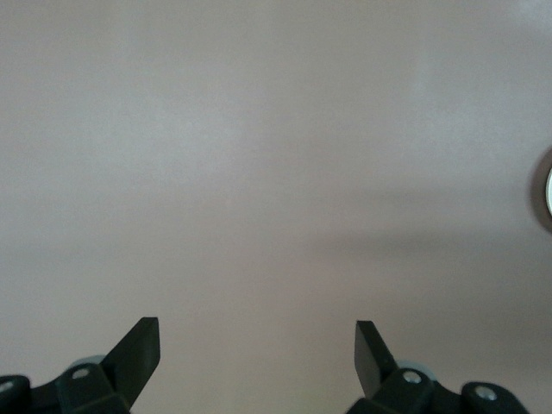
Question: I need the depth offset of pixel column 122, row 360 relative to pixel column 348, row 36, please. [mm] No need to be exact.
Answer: Approximately -456 mm.

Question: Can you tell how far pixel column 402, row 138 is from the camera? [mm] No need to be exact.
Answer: Approximately 593 mm.

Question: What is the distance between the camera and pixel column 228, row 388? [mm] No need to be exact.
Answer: Approximately 670 mm.

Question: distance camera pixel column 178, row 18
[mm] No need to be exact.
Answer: Approximately 573 mm.

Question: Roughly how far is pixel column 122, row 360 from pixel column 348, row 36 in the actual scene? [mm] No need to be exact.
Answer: Approximately 602 mm.

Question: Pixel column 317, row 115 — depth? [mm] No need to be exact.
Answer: Approximately 591 mm.

